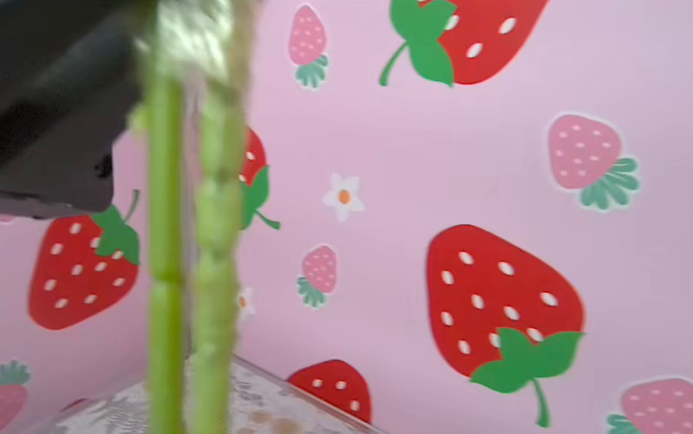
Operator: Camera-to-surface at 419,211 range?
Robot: Approx. 0.620 meters.
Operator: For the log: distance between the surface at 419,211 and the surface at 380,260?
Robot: Approx. 0.084 meters.
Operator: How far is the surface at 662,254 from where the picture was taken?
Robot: Approx. 0.497 meters.
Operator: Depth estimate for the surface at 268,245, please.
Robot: Approx. 0.767 meters.
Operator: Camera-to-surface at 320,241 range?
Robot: Approx. 0.708 meters.
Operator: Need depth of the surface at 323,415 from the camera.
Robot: Approx. 0.688 meters.
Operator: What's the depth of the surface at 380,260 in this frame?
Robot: Approx. 0.661 meters.
